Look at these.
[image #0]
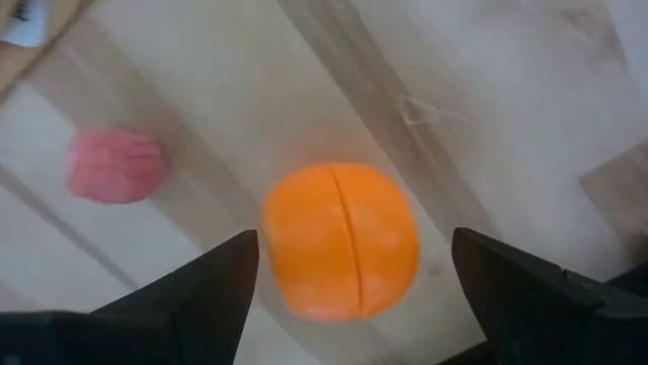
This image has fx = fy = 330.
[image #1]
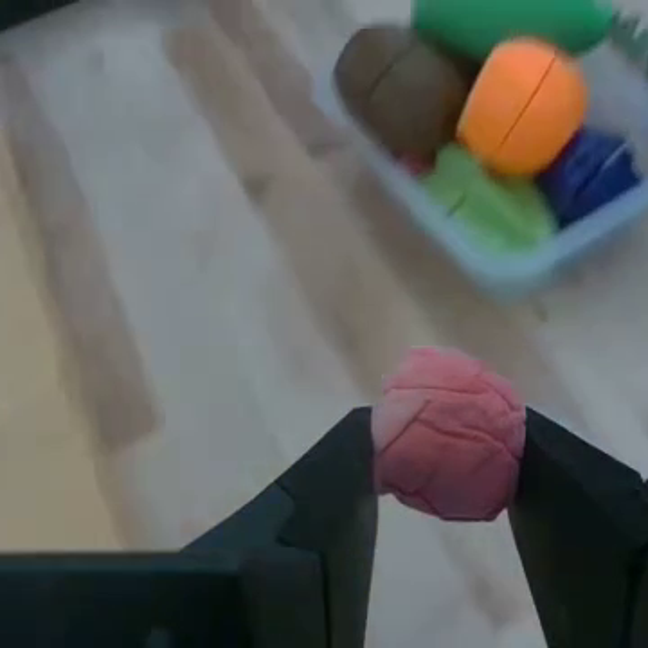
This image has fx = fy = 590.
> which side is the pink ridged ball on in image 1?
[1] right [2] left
1
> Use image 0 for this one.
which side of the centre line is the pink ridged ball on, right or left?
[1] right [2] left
2
